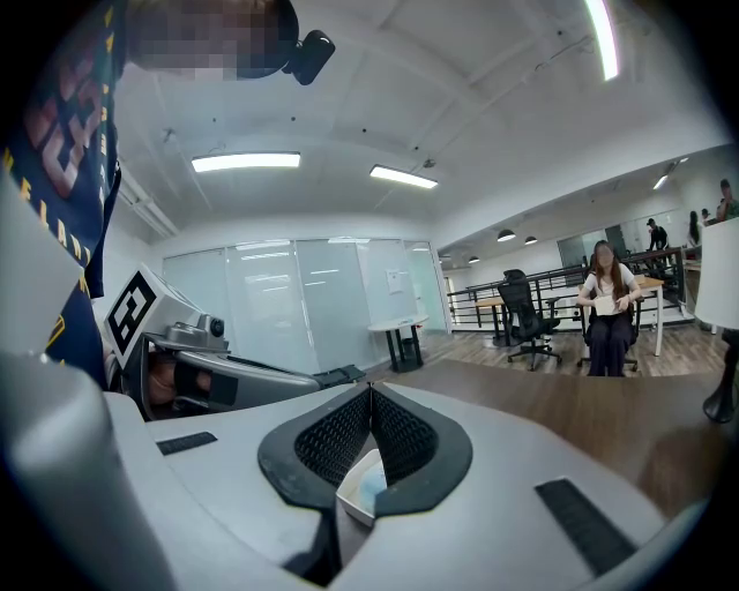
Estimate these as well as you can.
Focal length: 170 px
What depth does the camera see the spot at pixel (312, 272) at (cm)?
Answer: 275.4
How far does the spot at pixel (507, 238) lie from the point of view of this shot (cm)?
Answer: 390.5
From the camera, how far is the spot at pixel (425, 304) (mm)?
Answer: 3852
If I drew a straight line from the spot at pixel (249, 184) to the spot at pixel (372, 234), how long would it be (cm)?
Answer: 242.0
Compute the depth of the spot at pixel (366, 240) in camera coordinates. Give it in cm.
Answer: 328.4
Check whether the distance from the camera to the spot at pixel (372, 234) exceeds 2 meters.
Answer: Yes.
